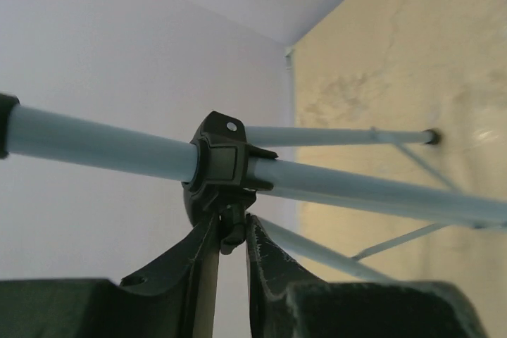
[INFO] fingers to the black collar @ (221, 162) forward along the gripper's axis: 0.8 cm
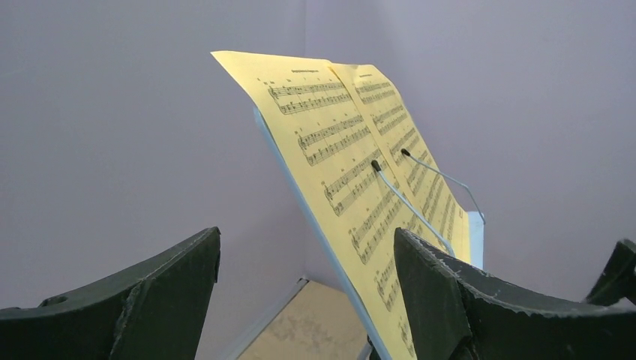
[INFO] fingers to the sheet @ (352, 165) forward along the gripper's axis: 12.1 cm
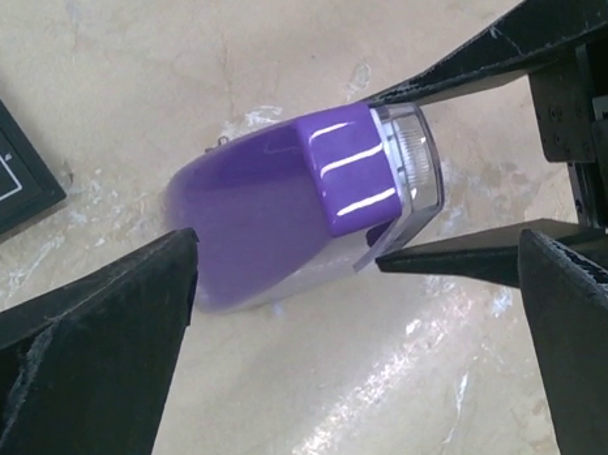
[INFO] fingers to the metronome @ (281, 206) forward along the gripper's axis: 2.8 cm
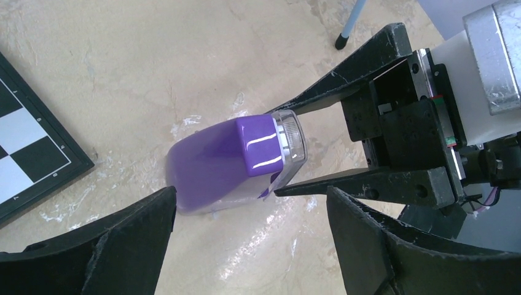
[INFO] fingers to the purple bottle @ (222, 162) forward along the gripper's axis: 3.1 cm
